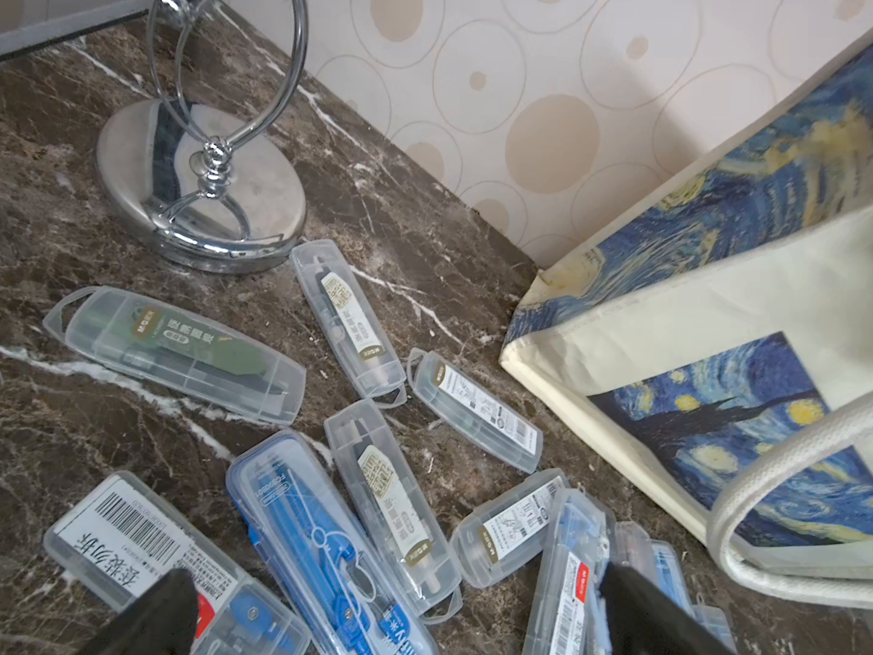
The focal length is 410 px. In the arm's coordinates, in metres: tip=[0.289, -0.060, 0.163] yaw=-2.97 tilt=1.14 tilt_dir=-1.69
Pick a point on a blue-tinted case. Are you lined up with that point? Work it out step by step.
Blue-tinted case: pixel (317, 546)
Going straight down, the gripper lands at: (246, 620)
Gap right in the picture ~ 0.031 m
Gap up in the picture ~ 0.034 m
Picture right, in the arm's axes = (cos(yaw), sin(yaw)) = (cos(-2.97), sin(-2.97)) = (-0.985, -0.171)
Picture up, in the arm's axes = (-sin(yaw), cos(yaw)) = (0.171, -0.985)
Move = gap right * picture right + gap up * picture up = 0.031 * (-0.985, -0.171) + 0.034 * (0.171, -0.985) = (-0.025, -0.039) m
Goal = tip + move = (0.289, -0.060) + (-0.025, -0.039) = (0.264, -0.099) m
Length of the move = sqrt((-0.025)**2 + (-0.039)**2) = 0.046 m
Lined up (within 0.02 m)? 0.046 >= 0.02, so no
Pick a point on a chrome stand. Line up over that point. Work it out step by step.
Chrome stand: pixel (204, 207)
Going straight down, the gripper lands at: (246, 620)
Gap right in the picture ~ -0.077 m
Gap up in the picture ~ 0.231 m
Picture right, in the arm's axes = (cos(yaw), sin(yaw)) = (cos(-2.97), sin(-2.97)) = (-0.985, -0.171)
Picture up, in the arm's axes = (-sin(yaw), cos(yaw)) = (0.171, -0.985)
Move = gap right * picture right + gap up * picture up = -0.077 * (-0.985, -0.171) + 0.231 * (0.171, -0.985) = (0.115, -0.214) m
Goal = tip + move = (0.289, -0.060) + (0.115, -0.214) = (0.404, -0.274) m
Length of the move = sqrt(0.115**2 + (-0.214)**2) = 0.243 m
Lined up to begin with (within 0.02 m)? 0.243 >= 0.02, so no
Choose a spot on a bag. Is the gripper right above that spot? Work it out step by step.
Bag: pixel (763, 312)
Going straight down, the gripper lands at: (246, 620)
Gap right in the picture ~ 0.242 m
Gap up in the picture ~ 0.152 m
Picture right, in the arm's axes = (cos(yaw), sin(yaw)) = (cos(-2.97), sin(-2.97)) = (-0.985, -0.171)
Picture up, in the arm's axes = (-sin(yaw), cos(yaw)) = (0.171, -0.985)
Move = gap right * picture right + gap up * picture up = 0.242 * (-0.985, -0.171) + 0.152 * (0.171, -0.985) = (-0.212, -0.191) m
Goal = tip + move = (0.289, -0.060) + (-0.212, -0.191) = (0.077, -0.251) m
Length of the move = sqrt((-0.212)**2 + (-0.191)**2) = 0.285 m
Lined up (within 0.02 m)? 0.285 >= 0.02, so no
